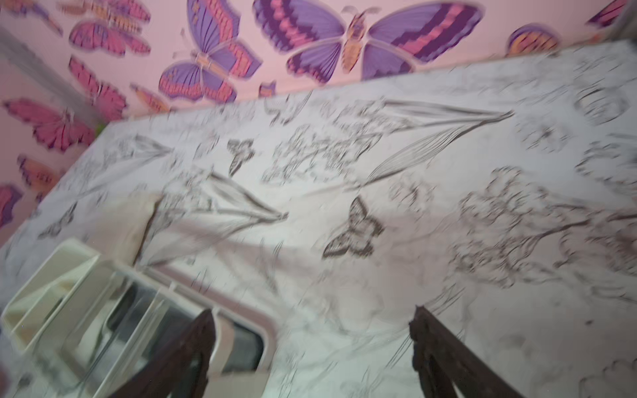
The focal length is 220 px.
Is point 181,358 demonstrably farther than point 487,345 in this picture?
No

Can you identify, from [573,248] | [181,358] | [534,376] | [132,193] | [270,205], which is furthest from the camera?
[132,193]

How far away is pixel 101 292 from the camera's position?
0.703 feet

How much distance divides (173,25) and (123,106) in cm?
34.1

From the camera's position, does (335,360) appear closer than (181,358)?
No

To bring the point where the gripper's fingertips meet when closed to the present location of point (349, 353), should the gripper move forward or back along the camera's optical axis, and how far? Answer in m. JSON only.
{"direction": "forward", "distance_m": 0.122}

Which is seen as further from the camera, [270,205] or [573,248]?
[270,205]

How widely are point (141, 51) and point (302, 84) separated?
37.3 cm

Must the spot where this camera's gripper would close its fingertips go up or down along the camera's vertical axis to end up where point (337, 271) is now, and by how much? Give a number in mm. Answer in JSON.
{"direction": "down", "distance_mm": 32}

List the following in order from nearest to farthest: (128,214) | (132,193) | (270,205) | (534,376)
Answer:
(534,376) → (270,205) → (128,214) → (132,193)

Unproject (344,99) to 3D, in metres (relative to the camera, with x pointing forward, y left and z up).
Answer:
(0.425, -0.061, 0.170)

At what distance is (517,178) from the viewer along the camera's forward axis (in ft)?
0.852

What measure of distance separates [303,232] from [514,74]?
1.288 feet

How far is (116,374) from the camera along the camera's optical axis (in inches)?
6.64

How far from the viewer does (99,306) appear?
8.48 inches

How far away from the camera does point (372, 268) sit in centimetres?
25.2

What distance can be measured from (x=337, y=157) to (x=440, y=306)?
224 mm

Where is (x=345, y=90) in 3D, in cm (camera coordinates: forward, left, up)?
(43.8, -6.4, 19.1)

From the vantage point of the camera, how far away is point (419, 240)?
0.833ft

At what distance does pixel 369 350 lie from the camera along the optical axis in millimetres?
214

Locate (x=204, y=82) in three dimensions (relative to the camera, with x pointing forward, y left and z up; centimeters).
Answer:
(54.2, 26.3, 25.6)

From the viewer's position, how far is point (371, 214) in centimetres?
28.7

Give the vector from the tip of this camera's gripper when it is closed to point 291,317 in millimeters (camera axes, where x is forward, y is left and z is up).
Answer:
(153, 24, -75)

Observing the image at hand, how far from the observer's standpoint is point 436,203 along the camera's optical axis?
0.891 feet

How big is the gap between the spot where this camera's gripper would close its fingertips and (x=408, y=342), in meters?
0.164

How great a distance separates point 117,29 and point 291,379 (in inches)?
27.04

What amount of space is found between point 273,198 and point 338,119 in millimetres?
177
